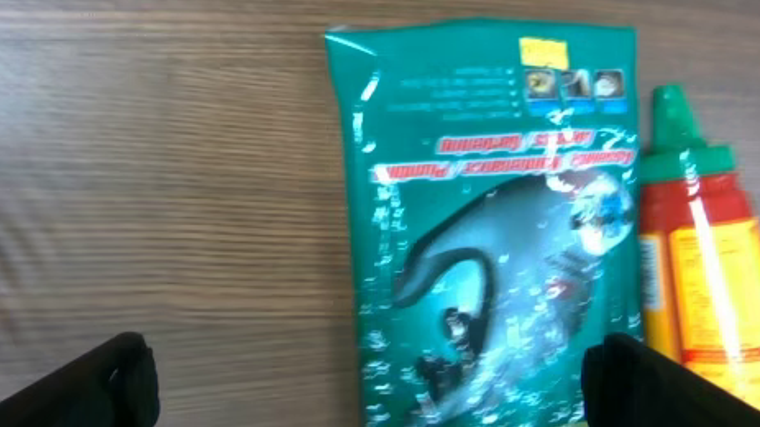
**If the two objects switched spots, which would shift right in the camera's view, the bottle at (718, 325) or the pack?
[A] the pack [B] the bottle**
A

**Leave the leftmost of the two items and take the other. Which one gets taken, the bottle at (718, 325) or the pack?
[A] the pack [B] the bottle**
B

